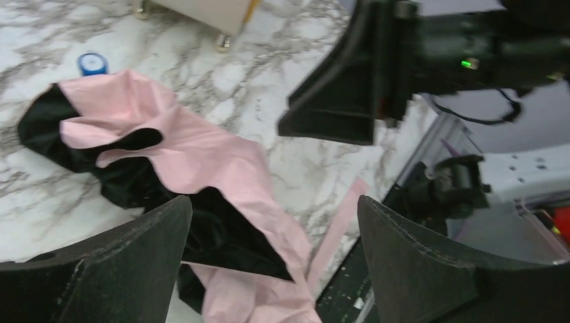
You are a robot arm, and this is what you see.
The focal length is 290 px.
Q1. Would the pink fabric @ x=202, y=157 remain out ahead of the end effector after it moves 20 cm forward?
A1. nope

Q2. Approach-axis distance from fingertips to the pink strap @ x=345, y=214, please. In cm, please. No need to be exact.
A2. 16 cm in the pointing direction.

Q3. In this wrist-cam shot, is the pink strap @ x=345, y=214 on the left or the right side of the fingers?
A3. Right, that's it.

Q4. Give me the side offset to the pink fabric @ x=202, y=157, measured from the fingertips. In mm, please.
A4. I'd say 77 mm left.

